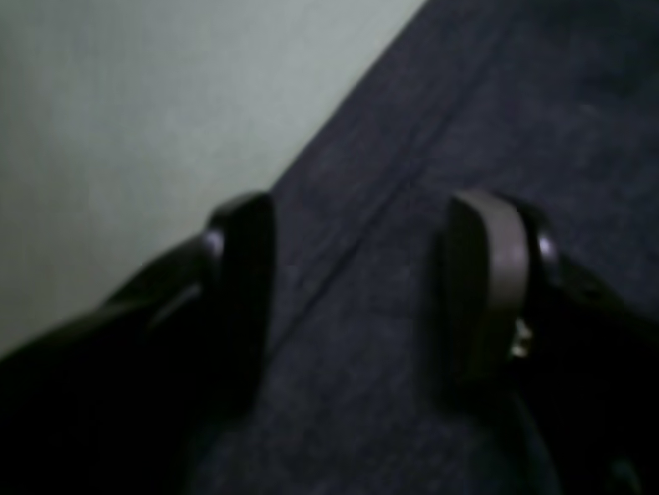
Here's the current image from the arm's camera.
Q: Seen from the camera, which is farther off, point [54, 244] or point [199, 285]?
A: point [54, 244]
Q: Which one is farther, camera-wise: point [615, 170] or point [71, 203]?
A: point [71, 203]
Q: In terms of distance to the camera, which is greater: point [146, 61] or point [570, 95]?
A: point [146, 61]
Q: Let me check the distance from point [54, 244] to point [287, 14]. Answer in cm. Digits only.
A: 10.1
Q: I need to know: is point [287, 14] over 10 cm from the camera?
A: Yep.
